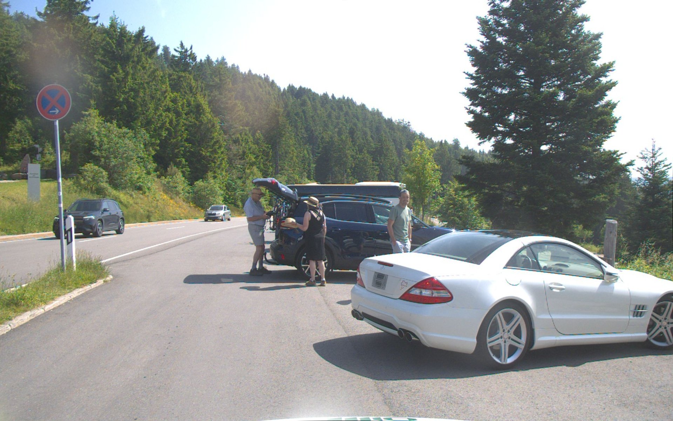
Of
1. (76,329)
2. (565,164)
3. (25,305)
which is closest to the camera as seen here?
(76,329)

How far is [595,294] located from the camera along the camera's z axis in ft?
20.0

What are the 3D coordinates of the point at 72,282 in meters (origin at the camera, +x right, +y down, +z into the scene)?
(-4.46, 1.19, 9.37)

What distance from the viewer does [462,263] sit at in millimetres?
5646

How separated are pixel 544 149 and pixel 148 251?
13053mm

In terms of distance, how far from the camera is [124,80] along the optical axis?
184 ft

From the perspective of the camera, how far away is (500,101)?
1960cm

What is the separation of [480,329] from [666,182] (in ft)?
89.3

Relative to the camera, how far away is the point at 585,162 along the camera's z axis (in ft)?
61.0

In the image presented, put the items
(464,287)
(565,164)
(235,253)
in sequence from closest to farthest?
(464,287) → (235,253) → (565,164)

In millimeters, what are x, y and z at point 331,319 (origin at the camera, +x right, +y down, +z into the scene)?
(-144, 1443, 7648)

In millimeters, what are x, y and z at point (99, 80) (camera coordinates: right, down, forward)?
(-24396, -12119, 56930)

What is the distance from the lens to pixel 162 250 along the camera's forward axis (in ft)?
56.7

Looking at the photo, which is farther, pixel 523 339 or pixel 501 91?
pixel 501 91

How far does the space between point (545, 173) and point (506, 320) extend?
546 inches

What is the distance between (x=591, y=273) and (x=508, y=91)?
14.2m

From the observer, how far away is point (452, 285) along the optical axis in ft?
17.7

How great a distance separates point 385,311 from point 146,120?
5864cm

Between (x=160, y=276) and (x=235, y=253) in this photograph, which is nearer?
(x=160, y=276)

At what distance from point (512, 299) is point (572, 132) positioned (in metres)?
15.2

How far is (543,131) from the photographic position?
19446 mm

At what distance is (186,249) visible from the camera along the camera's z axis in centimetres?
1737

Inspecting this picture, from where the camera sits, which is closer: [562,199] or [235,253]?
[235,253]
